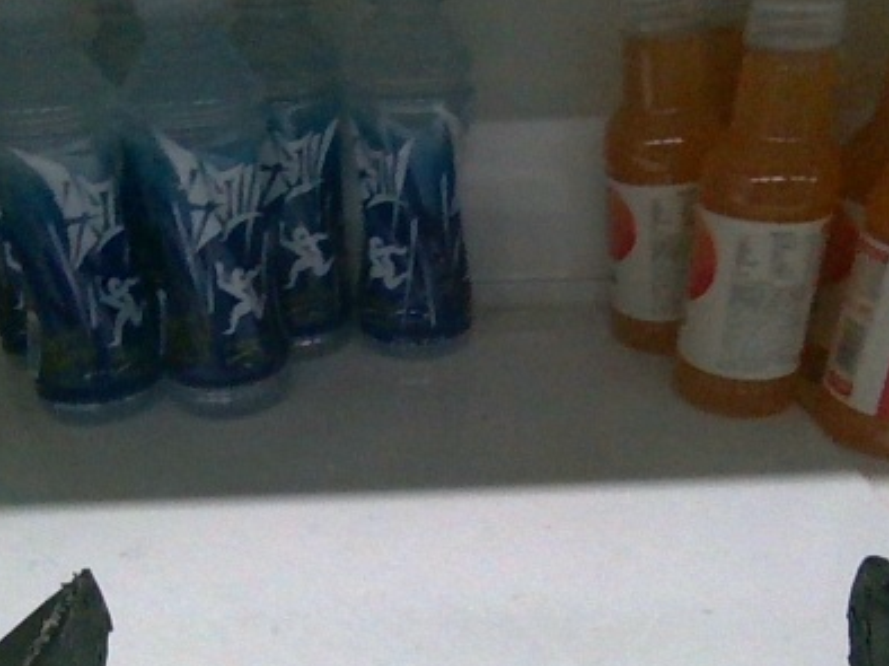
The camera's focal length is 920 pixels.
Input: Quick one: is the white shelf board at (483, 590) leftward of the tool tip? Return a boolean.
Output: False
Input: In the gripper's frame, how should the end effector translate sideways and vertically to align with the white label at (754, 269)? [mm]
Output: 166 millimeters right and 90 millimeters down.
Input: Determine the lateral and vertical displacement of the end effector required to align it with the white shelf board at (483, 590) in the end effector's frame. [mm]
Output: 29 millimeters right and 175 millimeters down.
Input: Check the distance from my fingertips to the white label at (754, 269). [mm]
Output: 383 millimeters.
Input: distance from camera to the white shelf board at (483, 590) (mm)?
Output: 364 millimeters.
